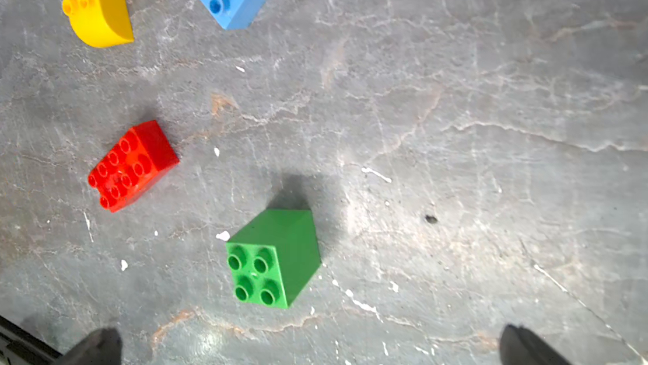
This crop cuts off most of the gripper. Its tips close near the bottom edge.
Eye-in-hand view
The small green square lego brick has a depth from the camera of 18.7 centimetres.
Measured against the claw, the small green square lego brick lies left.
